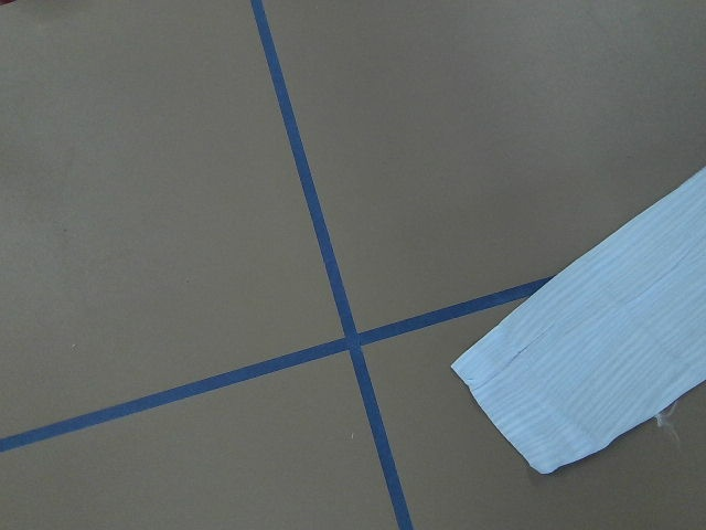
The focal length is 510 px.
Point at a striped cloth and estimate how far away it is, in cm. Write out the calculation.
Location: (603, 347)
Edge pixels: (575, 262), (674, 399)
Span in the image = sqrt((674 - 575)^2 + (399 - 262)^2) = 169 px
Actual span ≈ 12.1 cm
Depth = focal length * actual span / span in the image = 510 * 12.1 / 169 = 36.5 cm
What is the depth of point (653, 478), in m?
0.367
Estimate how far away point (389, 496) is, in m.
0.377
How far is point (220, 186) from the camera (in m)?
0.433
